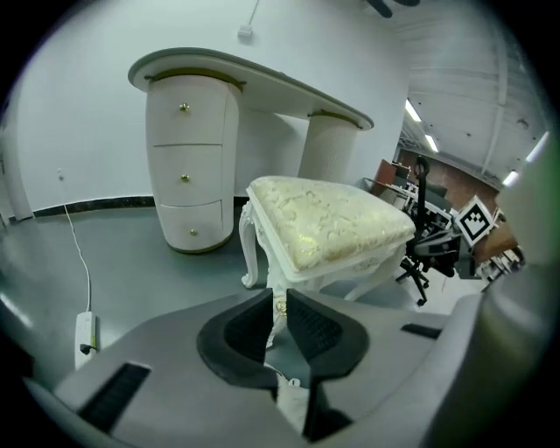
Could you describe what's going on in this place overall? This is a wide, fisheye-style view of an indoor room with white walls and a grey floor. A white dressing table with drawers and gold-coloured trim stands by the wall, with a cream padded stool in front of it. On the right, the room opens onto a cluttered area with equipment under bright ceiling lights.
Distance of the point at (388,266) relative to the stool at (328,220)? Round it. Say it as you would aloud. Thirty-one centimetres
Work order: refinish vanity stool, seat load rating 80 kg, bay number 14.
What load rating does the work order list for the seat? The work order lists a seat load rating of 80 kg.
Out of the point at (188,160) and the stool at (328,220), which is closer in? The stool at (328,220)
If you stretched a string from the point at (188,160) straight to the point at (332,109), how long would it be? Round it. Say it as you would aloud. Sixty-seven centimetres
Need the farther of the point at (375,186) and the point at (388,266) from the camera. The point at (375,186)
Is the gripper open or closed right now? It is open, with a gap between its two black fingers.
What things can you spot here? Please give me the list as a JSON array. ["white dressing table with drawers", "padded stool", "power strip with cable", "black-and-white square marker", "ceiling lights", "black gripper fingers"]
